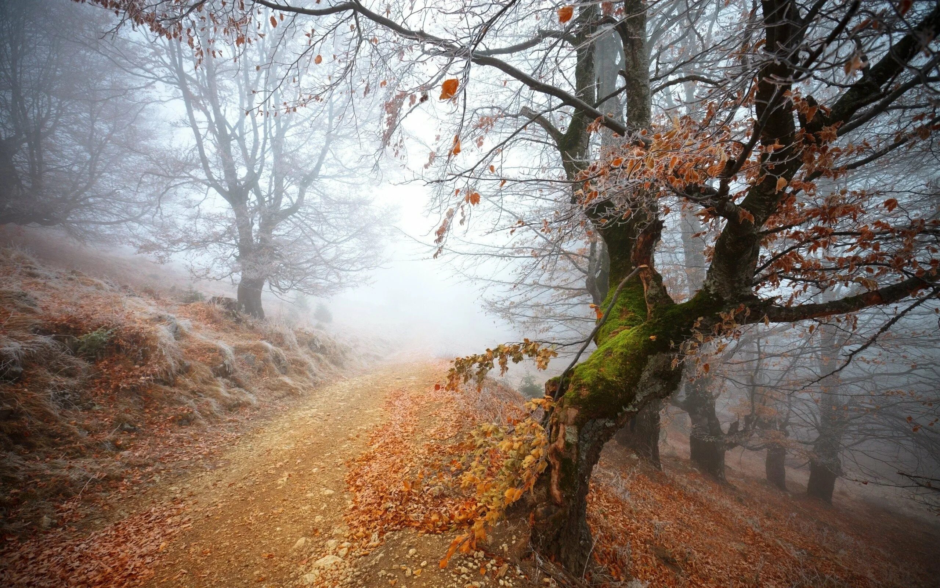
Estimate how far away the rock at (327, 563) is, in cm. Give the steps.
Opposite edges: (315, 568), (339, 557)
Physical span: about 26.2 cm
Span in pixels = sqrt((339 - 315)^2 + (568 - 557)^2) = 26 px
Focal length: about 300 px
Distance = focal length * physical span / span in pixels = 300 * 26.2 / 26 = 302.3 cm
